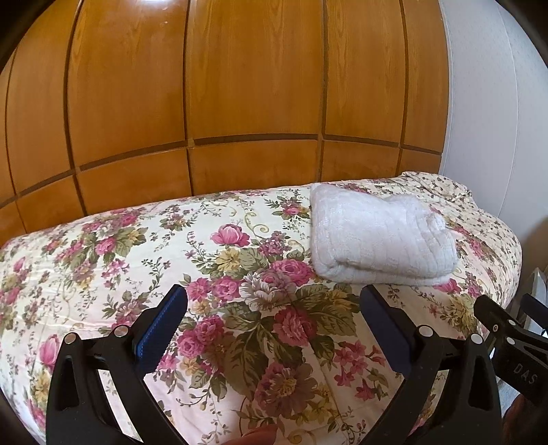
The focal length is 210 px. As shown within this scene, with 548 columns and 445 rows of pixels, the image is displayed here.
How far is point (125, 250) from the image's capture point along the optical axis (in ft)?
1.000

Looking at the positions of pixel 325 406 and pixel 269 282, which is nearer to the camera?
pixel 325 406

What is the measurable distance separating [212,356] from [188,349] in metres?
0.026

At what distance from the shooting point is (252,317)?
0.694 ft

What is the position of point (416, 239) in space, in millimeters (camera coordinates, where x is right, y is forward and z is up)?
(206, 255, -15)

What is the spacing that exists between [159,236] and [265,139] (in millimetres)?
376

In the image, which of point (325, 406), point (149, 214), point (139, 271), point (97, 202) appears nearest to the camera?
point (325, 406)

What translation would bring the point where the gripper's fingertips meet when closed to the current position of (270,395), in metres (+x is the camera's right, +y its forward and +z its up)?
(-0.003, 0.009, -0.107)

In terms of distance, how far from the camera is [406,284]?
24.4cm

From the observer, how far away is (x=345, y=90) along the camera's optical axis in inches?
20.27

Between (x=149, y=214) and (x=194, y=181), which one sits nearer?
(x=149, y=214)

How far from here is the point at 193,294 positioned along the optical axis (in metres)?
0.235

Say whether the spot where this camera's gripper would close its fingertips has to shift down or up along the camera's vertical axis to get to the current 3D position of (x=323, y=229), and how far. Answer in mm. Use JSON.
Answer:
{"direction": "up", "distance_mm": 35}

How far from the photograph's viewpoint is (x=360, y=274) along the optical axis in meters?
0.242

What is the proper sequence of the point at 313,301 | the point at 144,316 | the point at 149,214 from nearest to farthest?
the point at 144,316 < the point at 313,301 < the point at 149,214

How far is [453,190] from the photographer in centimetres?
56.3

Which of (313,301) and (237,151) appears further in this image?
(237,151)

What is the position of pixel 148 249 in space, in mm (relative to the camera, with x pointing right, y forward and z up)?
(-212, 310, -33)

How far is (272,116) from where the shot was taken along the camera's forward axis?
0.513m

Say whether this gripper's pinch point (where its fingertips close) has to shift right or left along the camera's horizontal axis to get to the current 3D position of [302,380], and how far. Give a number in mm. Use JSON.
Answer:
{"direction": "right", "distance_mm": 26}

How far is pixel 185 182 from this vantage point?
53.7 centimetres

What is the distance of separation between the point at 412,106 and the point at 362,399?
0.910 metres

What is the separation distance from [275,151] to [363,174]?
1.112 feet

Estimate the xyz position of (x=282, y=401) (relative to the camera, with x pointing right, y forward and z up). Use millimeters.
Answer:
(7, 135, -146)

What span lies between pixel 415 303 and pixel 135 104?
0.702 m

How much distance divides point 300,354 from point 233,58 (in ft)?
2.003

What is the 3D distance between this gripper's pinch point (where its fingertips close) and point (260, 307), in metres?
0.108
